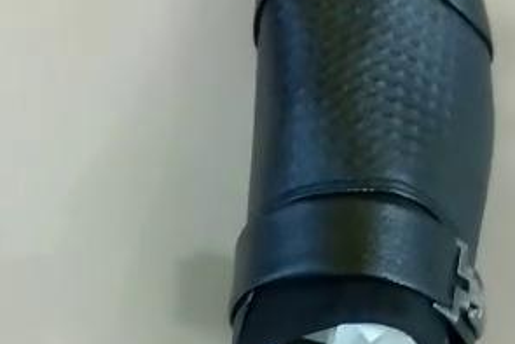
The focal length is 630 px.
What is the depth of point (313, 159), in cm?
17.4
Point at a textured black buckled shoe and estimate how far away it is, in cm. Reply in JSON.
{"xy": [374, 88], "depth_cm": 17.4}
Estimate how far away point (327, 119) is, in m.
0.18
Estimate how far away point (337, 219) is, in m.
0.16
